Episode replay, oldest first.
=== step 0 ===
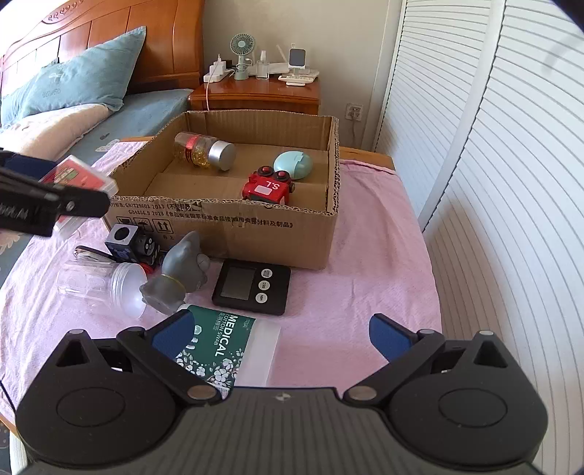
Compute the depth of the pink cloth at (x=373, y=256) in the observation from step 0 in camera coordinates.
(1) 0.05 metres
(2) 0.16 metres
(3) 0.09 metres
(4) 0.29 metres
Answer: (4) 0.29 metres
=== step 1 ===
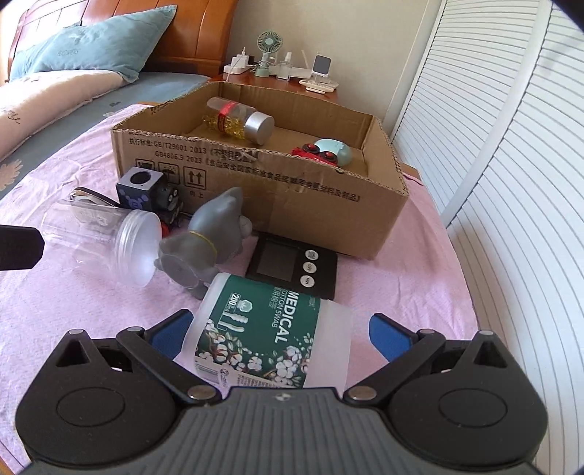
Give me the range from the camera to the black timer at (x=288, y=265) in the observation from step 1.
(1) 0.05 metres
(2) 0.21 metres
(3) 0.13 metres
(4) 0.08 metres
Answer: (2) 0.21 metres
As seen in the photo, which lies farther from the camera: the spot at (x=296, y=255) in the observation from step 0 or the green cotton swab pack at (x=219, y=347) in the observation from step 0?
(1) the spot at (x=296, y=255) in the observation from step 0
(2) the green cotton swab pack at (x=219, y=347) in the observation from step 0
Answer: (1) the spot at (x=296, y=255) in the observation from step 0
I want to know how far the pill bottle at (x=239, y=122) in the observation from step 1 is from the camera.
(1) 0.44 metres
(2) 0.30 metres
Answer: (2) 0.30 metres
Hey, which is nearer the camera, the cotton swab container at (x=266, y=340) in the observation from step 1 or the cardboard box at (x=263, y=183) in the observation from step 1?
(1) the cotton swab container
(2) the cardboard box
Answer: (1) the cotton swab container
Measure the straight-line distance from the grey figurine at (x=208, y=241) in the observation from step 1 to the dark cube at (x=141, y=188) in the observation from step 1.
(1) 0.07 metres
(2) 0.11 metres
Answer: (1) 0.07 metres
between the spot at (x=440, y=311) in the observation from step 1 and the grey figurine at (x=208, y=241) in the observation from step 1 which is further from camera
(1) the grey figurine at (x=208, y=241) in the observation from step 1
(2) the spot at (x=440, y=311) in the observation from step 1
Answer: (2) the spot at (x=440, y=311) in the observation from step 1
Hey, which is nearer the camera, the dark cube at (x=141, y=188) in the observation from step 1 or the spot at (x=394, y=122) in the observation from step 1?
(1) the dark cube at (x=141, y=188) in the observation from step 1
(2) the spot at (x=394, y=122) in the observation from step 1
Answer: (1) the dark cube at (x=141, y=188) in the observation from step 1
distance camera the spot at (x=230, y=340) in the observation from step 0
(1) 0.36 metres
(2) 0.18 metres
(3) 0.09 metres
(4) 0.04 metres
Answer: (2) 0.18 metres
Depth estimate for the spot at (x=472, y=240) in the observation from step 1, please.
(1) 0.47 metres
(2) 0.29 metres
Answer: (1) 0.47 metres
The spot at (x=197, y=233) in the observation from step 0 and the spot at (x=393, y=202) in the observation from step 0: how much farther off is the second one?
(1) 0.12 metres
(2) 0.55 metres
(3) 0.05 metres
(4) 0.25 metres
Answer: (1) 0.12 metres
